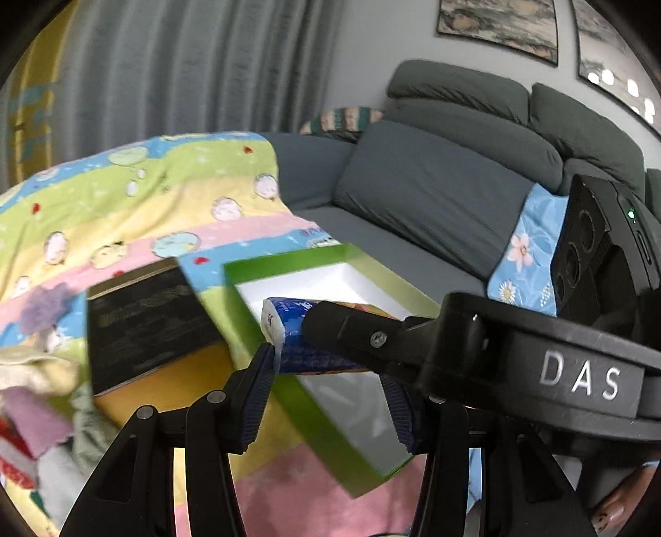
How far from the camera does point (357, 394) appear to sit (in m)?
0.242

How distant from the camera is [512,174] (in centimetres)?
53.3

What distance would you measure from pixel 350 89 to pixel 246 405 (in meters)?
1.442

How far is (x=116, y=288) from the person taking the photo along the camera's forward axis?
186mm

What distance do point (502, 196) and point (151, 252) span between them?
80.9 cm

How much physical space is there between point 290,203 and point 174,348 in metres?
0.631

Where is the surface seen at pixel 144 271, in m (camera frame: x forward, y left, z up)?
(0.213, 0.189, 0.012)

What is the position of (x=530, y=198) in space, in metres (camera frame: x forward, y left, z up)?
(0.468, -0.512, 0.215)

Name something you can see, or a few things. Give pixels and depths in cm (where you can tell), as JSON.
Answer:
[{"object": "black book", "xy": [145, 322], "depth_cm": 16.3}, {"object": "blue floral cushion", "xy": [529, 256], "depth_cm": 48.1}, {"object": "pack", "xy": [298, 326]}, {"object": "grey sofa", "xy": [455, 186], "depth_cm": 58.7}, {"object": "colourful cartoon blanket", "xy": [145, 198], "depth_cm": 43.1}, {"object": "green box", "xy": [289, 264], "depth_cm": 33.8}]

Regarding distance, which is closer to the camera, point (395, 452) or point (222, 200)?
point (395, 452)

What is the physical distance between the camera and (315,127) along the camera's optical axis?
88.7 centimetres

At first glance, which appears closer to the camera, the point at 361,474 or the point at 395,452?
the point at 361,474

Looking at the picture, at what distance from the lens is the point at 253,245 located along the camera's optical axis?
0.467m

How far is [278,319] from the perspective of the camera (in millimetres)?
113

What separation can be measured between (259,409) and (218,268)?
34.7 centimetres

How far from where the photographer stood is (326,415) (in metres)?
0.146

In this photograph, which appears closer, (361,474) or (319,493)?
(361,474)

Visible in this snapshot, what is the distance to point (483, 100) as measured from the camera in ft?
1.889
